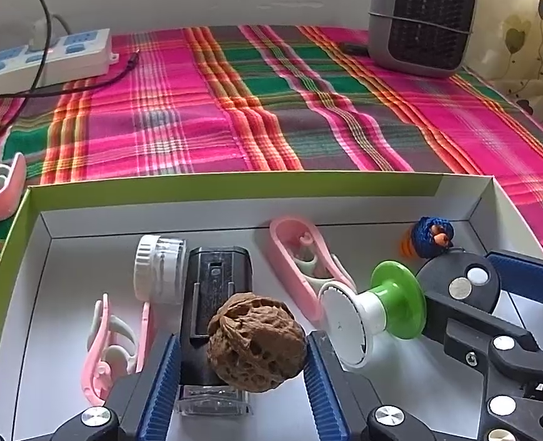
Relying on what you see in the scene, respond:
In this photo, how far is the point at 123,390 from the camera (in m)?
0.084

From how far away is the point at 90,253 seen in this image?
0.169 m

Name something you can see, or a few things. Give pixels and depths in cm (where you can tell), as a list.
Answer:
- clear jar [160, 267]
- blue knitted toy [432, 236]: 17.1 cm
- power strip [76, 57]: 29.2 cm
- black box [216, 270]: 14.6 cm
- brown walnut [257, 345]: 10.1 cm
- grey heater [422, 14]: 33.1 cm

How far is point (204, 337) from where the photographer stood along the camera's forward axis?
4.88 inches

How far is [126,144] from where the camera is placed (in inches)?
9.22

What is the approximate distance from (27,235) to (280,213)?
118mm

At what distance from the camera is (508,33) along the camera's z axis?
527 mm

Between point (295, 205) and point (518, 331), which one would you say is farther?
point (295, 205)

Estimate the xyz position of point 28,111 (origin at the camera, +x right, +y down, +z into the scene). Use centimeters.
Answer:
(-19.7, -9.4, 26.3)

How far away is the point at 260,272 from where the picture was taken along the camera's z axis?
17.3 centimetres

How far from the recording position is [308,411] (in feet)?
0.426

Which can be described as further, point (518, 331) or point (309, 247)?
point (309, 247)

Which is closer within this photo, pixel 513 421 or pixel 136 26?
pixel 513 421

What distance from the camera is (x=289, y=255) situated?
0.164m

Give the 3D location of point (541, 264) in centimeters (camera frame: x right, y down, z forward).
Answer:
(12.6, 1.8, 14.6)

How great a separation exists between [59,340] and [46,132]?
0.546 ft

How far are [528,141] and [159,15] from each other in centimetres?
47.8

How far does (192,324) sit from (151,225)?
6.6cm
